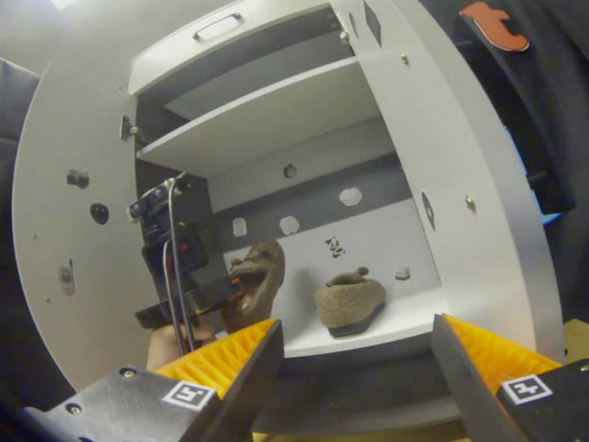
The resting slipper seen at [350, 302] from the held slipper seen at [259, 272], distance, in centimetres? approximately 16.3 centimetres
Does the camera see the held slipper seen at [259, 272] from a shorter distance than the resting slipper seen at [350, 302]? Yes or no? no
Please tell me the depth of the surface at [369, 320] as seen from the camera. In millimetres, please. approximately 390 millimetres
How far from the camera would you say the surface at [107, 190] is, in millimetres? approximately 433 millimetres
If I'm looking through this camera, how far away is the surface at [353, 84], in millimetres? approximately 464 millimetres
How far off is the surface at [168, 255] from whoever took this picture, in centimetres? approximately 32.4 centimetres
